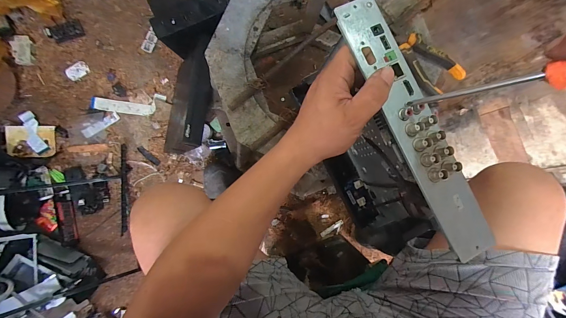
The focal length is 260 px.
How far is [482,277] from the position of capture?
14.17 inches

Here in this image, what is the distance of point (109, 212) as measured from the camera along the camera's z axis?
29.86 inches

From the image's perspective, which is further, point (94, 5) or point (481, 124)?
point (94, 5)

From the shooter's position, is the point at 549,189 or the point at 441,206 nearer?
the point at 441,206

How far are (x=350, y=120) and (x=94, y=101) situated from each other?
2.710 ft

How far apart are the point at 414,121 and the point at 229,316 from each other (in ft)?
0.95

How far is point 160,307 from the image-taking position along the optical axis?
227mm

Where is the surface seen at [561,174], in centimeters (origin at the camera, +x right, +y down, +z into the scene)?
(80.5, 4.6, 75.8)

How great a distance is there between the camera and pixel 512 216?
1.170ft

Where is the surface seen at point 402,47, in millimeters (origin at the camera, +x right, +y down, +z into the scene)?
(207, -193, 456)

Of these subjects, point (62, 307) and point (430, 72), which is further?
point (62, 307)

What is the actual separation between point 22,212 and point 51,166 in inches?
5.31

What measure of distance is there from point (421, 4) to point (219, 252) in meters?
0.53

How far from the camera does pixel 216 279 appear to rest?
0.25 m

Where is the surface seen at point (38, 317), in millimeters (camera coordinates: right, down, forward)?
(-569, 369, 611)

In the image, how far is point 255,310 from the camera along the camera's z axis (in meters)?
0.33

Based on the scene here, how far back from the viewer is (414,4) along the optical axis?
46.8cm

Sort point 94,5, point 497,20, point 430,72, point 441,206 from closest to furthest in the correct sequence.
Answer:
point 441,206
point 430,72
point 497,20
point 94,5

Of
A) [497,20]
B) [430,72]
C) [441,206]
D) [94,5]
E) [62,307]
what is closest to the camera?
[441,206]

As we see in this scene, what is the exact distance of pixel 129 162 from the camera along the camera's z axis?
0.77 m

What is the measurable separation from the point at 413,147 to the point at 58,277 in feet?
2.73

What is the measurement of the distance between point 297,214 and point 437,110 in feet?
1.62

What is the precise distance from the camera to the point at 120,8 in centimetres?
78.7
